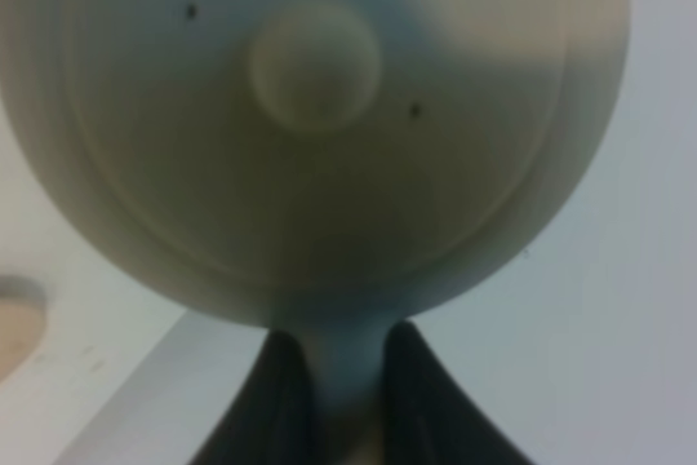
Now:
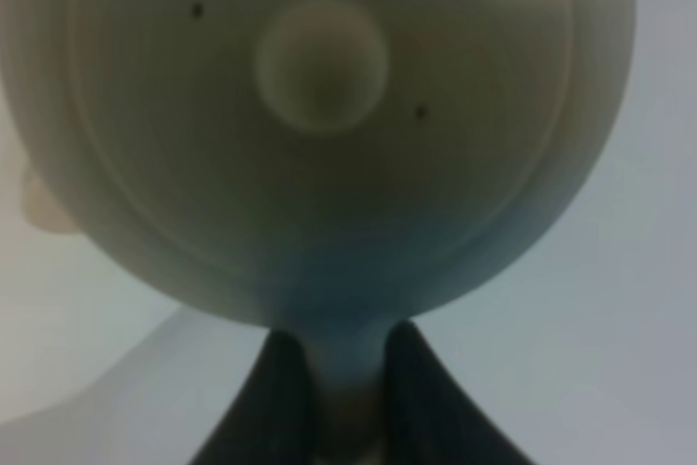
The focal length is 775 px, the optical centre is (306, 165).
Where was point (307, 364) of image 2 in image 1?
on the gripper
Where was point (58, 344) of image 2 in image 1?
out of view
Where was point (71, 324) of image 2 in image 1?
out of view
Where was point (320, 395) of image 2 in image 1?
on the gripper
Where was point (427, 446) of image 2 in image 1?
on the gripper
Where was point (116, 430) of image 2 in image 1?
out of view
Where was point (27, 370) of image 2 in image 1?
out of view
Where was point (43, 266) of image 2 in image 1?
out of view
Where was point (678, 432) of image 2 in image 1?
out of view
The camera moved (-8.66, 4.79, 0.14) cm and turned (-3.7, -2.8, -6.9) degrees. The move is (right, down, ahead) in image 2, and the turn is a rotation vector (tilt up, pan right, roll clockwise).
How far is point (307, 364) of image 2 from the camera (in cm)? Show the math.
Same point in image 1: it moves with the camera, so can't triangulate
Estimated depth ~ 10.3 cm
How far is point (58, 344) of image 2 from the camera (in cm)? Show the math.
Same point in image 1: out of view, so can't triangulate
Estimated depth ~ 55.6 cm
